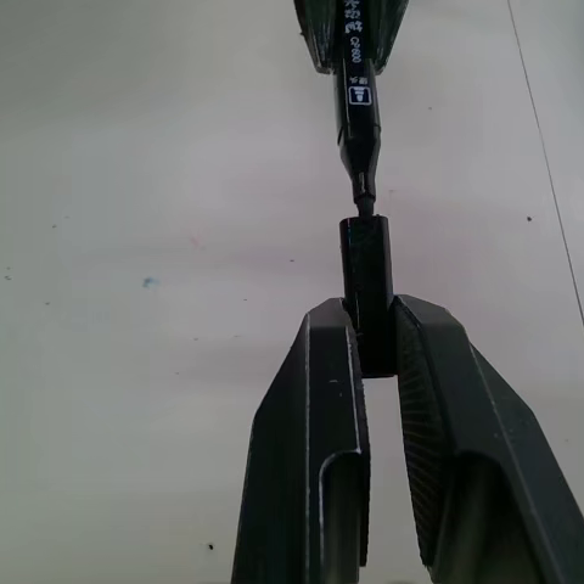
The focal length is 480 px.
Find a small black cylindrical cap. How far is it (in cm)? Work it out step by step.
Location: (369, 292)
Edge pixels: (363, 217), (373, 376)
Apparent span = √((373 - 363)² + (376 - 217)²) = 159 px
Real span ≈ 3.4 cm
Depth = focal length · real span / apparent span = 480 · 3.4 / 159 = 10.3 cm
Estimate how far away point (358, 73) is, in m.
0.120
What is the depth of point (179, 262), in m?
0.176
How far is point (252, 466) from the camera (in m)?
0.060
